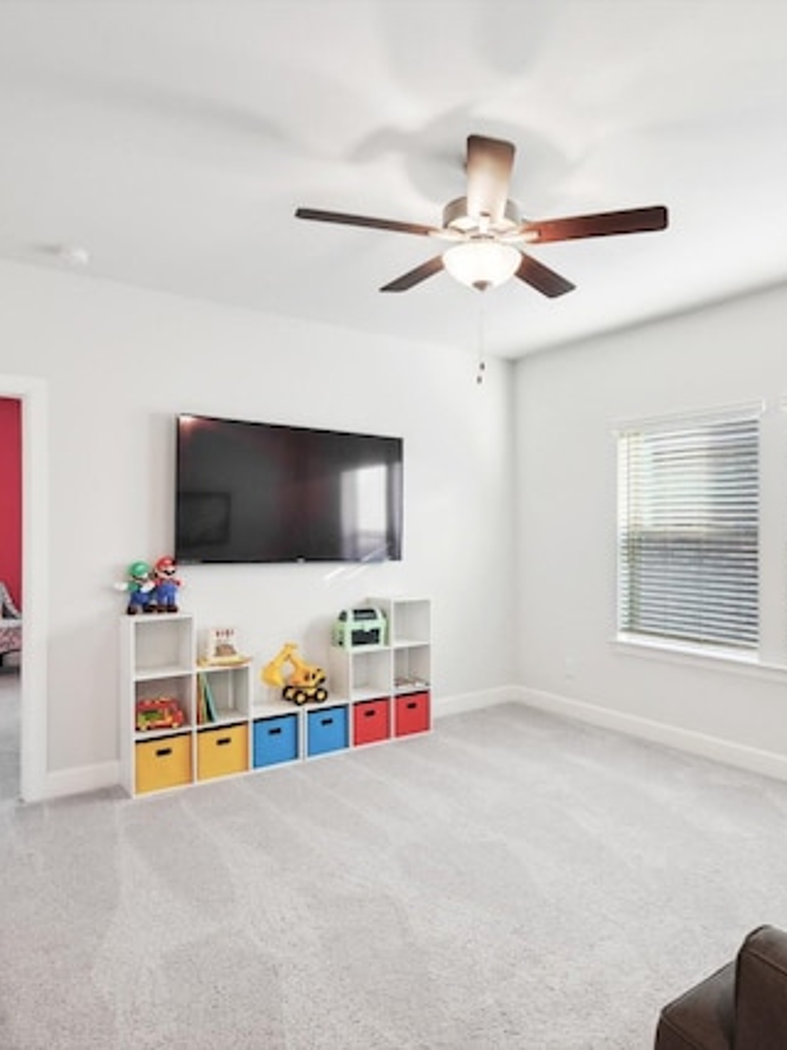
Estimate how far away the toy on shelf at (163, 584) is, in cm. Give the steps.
Edges: (168, 555), (163, 613)
True size ≈ 30.6 cm
Size in the image = √((168 - 163)² + (613 - 555)²) = 58 px
Focal length ≈ 730 px
Depth = focal length × true size / size in the image = 730 × 30.6 / 58 = 385.1 cm
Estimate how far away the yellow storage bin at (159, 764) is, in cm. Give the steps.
Edges: (163, 736), (162, 790)
True size ≈ 27.3 cm
Size in the image = √((163 - 162)² + (790 - 736)²) = 54 px
Depth = focal length × true size / size in the image = 730 × 27.3 / 54 = 369.1 cm
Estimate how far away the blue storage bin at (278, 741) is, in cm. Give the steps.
Edges: (274, 715), (274, 765)
True size ≈ 28.1 cm
Size in the image = 765 - 715 = 50 px
Depth = focal length × true size / size in the image = 730 × 28.1 / 50 = 410.3 cm
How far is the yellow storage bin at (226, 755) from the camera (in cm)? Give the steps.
Edges: (222, 725), (222, 778)
True size ≈ 27.8 cm
Size in the image = 778 - 725 = 53 px
Depth = focal length × true size / size in the image = 730 × 27.8 / 53 = 382.9 cm
